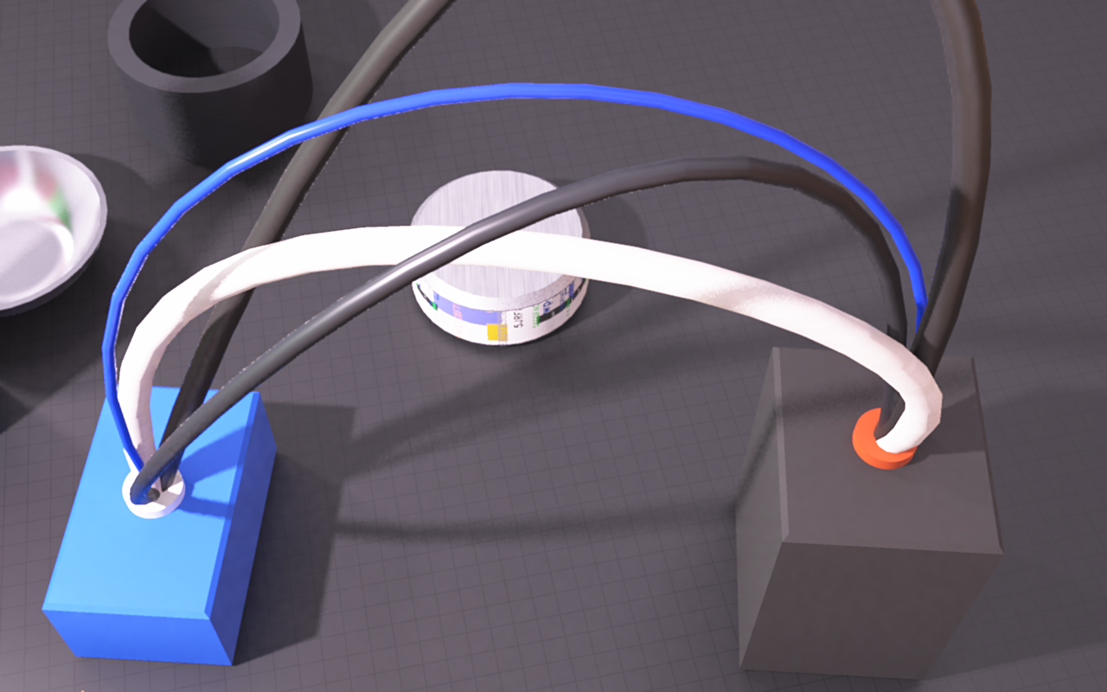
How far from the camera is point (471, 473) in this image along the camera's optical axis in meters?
0.581

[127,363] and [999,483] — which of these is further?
[999,483]

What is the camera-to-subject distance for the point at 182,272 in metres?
0.644

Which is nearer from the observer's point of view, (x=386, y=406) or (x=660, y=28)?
(x=386, y=406)

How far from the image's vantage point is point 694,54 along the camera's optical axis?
2.419 ft

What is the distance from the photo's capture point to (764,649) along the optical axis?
0.511 meters

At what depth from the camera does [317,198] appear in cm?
67.3

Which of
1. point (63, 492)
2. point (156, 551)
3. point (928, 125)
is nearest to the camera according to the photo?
point (156, 551)

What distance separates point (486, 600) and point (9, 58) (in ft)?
1.379

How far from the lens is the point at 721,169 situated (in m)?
0.314

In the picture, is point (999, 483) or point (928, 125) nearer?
point (999, 483)

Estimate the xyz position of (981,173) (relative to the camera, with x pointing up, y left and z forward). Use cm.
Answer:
(4.5, -11.3, 34.9)

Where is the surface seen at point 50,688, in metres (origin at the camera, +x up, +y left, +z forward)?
(-0.135, 0.198, 0.522)

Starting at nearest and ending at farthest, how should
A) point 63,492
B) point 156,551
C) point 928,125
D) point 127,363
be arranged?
point 127,363, point 156,551, point 63,492, point 928,125

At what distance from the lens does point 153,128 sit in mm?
678

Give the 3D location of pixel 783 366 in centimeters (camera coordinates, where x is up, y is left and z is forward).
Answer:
(-0.7, -8.3, 47.7)

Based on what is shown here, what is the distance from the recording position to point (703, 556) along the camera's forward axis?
0.559 m

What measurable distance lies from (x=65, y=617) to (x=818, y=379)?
292 millimetres

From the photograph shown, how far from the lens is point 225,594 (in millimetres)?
511

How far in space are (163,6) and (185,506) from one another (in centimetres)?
30.9

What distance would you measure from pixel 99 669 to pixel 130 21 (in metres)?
0.332

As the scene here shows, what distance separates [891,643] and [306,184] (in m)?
0.274

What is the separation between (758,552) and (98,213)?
0.354 meters
